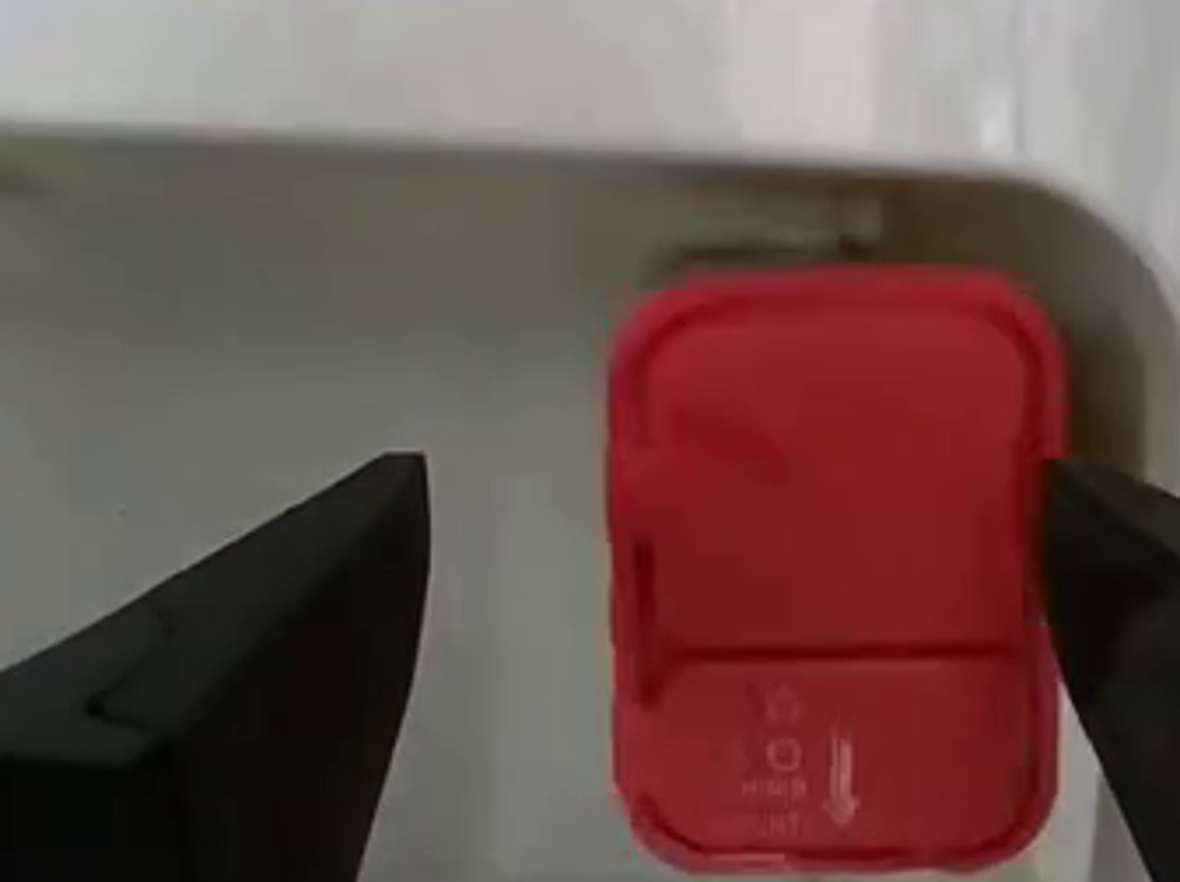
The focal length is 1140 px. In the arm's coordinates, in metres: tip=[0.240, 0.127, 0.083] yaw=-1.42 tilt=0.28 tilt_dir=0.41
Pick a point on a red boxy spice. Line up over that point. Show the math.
Red boxy spice: pixel (835, 565)
Where the gripper would land: (742, 512)
Gap right in the image ≈ 0.008 m
Gap up in the image ≈ -0.004 m
Image right, in the arm's axes = (cos(yaw), sin(yaw)) = (cos(-1.42), sin(-1.42)) = (0.150, -0.989)
Image up, in the arm's axes = (-sin(yaw), cos(yaw)) = (0.989, 0.150)
Move = gap right × image right + gap up × image up = 0.008 × (0.150, -0.989) + (-0.004) × (0.989, 0.150) = (-0.003, -0.009) m
New position = tip + move = (0.240, 0.127) + (-0.003, -0.009) = (0.237, 0.118) m
Length of the move = √((-0.003)² + (-0.009)²) = 0.009 m
Already lined up (within 0.02 m)? 0.009 < 0.02, so yes
